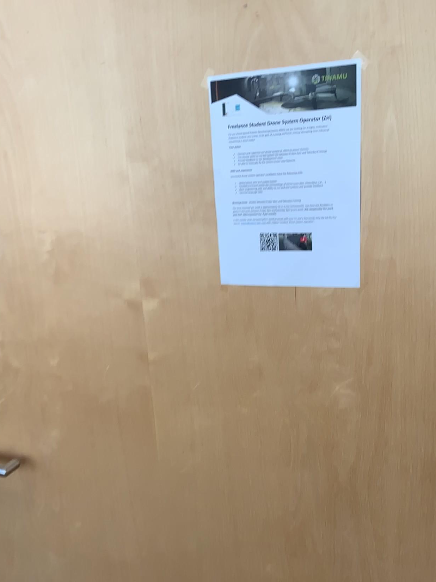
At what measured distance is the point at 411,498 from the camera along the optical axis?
835 millimetres

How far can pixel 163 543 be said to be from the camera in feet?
3.40

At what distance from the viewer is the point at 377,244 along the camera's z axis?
767mm

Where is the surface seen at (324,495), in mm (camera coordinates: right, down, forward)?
(170, 326, 893)

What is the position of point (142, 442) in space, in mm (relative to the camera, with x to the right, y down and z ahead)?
(-135, 270, 1003)

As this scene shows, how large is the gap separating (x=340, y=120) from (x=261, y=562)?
2.40 ft

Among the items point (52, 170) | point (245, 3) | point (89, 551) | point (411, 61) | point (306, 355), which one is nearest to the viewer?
point (411, 61)

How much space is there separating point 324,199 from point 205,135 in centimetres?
20

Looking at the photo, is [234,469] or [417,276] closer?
[417,276]

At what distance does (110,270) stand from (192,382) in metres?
0.23

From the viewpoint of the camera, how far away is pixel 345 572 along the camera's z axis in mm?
910

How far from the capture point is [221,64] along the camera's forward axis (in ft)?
2.58

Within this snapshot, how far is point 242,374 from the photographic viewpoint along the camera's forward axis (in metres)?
0.89

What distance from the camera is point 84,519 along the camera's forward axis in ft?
3.63

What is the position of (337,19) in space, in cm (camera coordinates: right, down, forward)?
(15, -34, 71)

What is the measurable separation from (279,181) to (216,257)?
0.50 feet

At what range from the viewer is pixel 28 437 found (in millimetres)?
1102

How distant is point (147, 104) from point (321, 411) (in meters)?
0.53

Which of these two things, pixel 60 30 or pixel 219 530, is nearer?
pixel 60 30

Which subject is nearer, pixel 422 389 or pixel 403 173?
pixel 403 173

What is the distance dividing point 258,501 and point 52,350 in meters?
0.45

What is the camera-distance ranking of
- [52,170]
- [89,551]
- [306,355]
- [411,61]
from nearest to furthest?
[411,61] → [306,355] → [52,170] → [89,551]

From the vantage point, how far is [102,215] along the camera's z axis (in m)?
0.91
